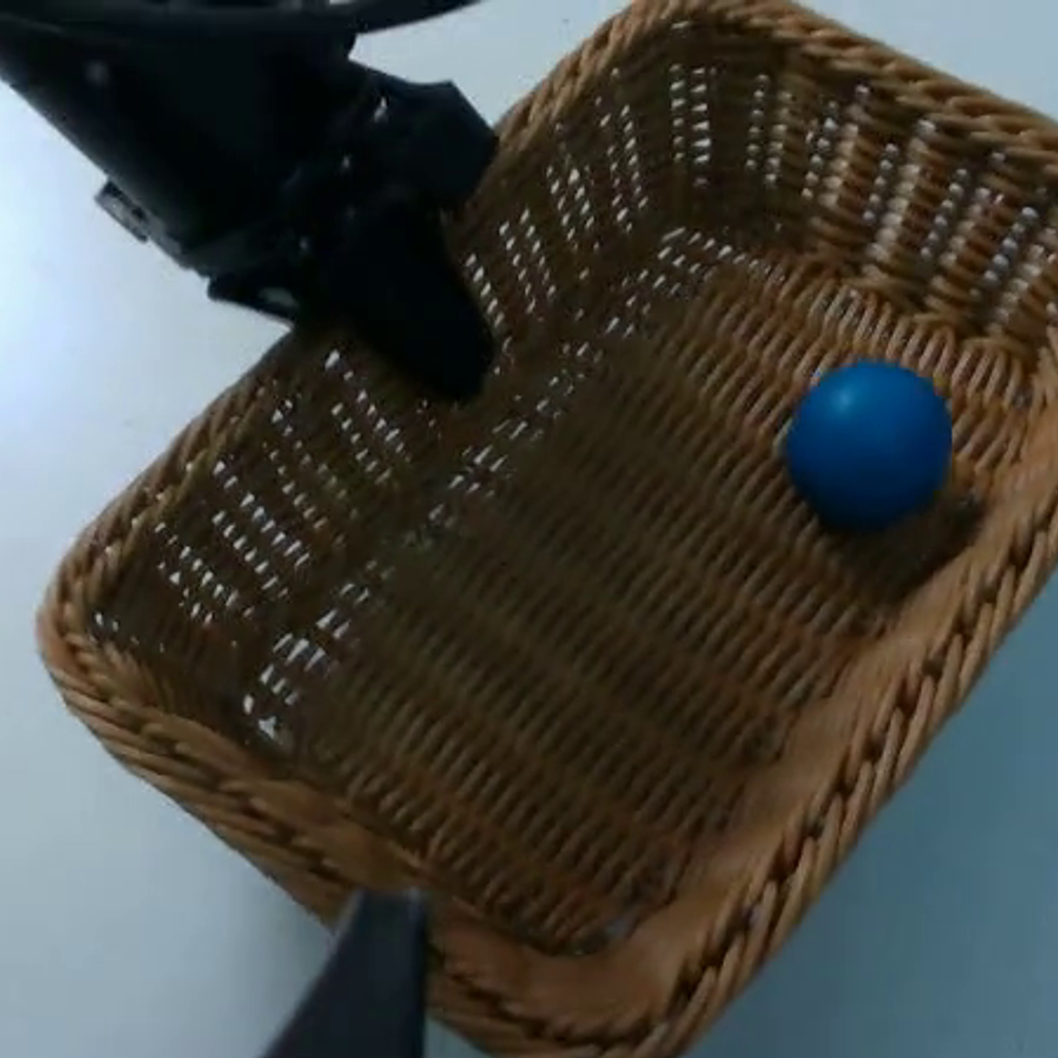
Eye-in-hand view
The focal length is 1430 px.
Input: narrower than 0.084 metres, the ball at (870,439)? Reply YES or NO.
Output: YES
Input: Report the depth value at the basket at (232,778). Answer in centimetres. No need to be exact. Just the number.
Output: 31
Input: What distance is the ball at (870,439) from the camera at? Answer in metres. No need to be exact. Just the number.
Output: 0.41
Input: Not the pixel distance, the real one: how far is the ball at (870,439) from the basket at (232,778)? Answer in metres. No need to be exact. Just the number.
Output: 0.21
